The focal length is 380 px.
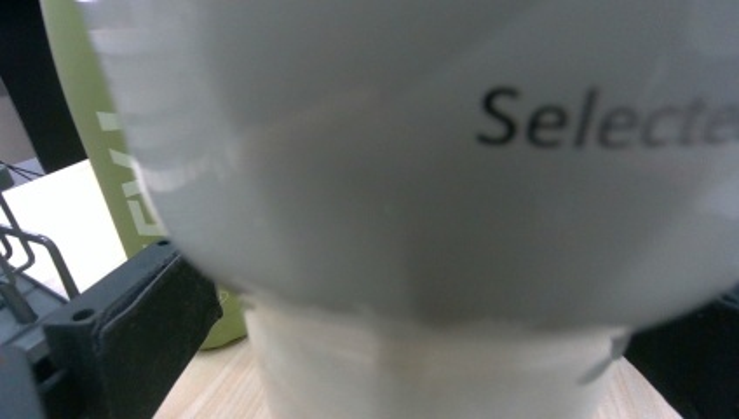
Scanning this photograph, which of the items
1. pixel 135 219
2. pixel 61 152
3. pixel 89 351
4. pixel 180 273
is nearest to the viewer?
pixel 89 351

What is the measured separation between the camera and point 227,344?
0.709 ft

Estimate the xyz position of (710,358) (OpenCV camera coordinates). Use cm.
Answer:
(5.8, 2.5, 6.4)

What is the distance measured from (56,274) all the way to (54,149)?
1277mm

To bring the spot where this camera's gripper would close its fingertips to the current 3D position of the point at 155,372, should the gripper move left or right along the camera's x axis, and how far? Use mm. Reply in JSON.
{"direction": "left", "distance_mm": 49}

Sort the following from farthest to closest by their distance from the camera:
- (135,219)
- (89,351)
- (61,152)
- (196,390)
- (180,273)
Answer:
(61,152) → (196,390) → (135,219) → (180,273) → (89,351)

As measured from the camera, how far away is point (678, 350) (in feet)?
0.226

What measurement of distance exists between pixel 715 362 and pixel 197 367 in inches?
8.43

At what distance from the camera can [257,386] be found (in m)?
0.192

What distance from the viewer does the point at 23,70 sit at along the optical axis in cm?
111.7

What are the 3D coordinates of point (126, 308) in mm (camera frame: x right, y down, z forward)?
(-40, 16, 61)

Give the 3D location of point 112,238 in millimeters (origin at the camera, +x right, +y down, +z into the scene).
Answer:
(-220, 24, 322)

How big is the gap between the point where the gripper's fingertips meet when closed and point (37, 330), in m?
0.213

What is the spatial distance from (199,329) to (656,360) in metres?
0.095

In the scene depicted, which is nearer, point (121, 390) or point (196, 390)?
point (121, 390)

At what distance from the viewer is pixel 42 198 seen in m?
0.393

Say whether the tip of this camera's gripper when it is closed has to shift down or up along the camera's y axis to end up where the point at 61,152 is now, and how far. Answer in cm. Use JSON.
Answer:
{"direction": "up", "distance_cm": 19.7}

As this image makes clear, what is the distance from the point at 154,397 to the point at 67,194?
44.0cm

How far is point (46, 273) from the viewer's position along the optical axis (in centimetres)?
27.9

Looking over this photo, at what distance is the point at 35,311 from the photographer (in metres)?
0.208

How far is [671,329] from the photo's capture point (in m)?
0.070

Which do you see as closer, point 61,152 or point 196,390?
point 196,390

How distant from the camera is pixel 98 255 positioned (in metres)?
0.299

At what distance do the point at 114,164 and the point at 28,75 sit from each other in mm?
1396

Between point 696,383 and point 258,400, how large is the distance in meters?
0.175

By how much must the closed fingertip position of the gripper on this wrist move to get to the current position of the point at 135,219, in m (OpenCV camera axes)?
(-0.111, -0.003, 0.050)

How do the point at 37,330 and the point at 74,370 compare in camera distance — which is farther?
the point at 37,330
